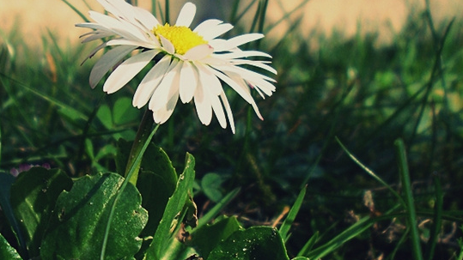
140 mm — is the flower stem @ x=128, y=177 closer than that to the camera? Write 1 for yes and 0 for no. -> 1
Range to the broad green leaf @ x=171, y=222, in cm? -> Looks like 10.1 cm.
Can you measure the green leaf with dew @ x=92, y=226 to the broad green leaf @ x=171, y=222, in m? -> My estimate is 0.011 m.
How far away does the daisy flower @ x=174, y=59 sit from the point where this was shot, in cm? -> 9.6 cm.
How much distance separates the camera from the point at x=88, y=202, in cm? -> Approximately 9.7 cm.
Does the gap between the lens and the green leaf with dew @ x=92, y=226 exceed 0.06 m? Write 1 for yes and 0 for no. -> 1
